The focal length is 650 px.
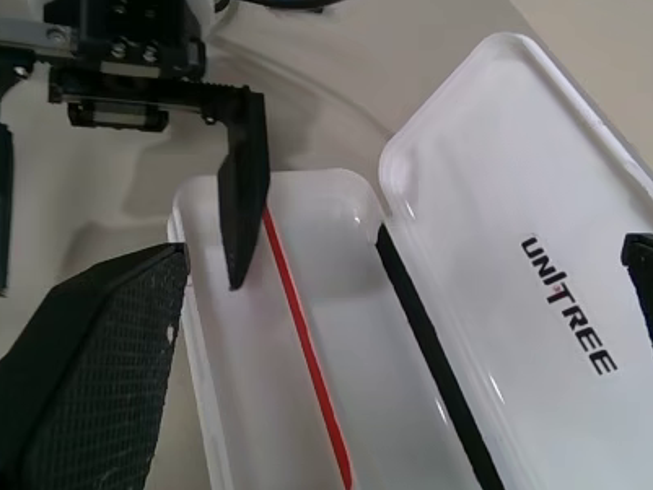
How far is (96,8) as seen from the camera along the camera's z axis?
7.49 inches

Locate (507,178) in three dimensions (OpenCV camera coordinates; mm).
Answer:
(63, -23, 218)

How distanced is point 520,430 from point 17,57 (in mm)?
193

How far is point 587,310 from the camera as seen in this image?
189 mm

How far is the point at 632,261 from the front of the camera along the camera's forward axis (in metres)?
0.10

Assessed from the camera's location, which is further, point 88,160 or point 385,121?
point 385,121

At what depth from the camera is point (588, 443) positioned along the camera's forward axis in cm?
18.2

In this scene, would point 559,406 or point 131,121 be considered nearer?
point 559,406

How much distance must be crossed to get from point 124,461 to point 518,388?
0.15m

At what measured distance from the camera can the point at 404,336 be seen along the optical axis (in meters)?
0.23

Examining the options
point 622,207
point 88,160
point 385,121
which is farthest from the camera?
point 385,121

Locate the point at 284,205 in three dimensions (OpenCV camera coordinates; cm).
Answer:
(-1.7, -1.6, 25.7)

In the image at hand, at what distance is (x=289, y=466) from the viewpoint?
197 millimetres

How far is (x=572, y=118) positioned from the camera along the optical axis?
0.20m

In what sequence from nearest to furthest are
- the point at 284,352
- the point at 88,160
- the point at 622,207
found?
1. the point at 622,207
2. the point at 284,352
3. the point at 88,160

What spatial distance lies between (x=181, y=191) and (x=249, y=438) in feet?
0.31

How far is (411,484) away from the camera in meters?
0.20

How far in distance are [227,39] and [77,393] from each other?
30.1cm

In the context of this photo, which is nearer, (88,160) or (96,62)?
(96,62)

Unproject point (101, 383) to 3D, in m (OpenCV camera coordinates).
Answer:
(-0.024, 0.015, 0.071)

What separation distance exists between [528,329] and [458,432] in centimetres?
4.1

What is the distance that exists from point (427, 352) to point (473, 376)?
2.0 centimetres

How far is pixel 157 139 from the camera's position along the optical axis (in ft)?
0.93
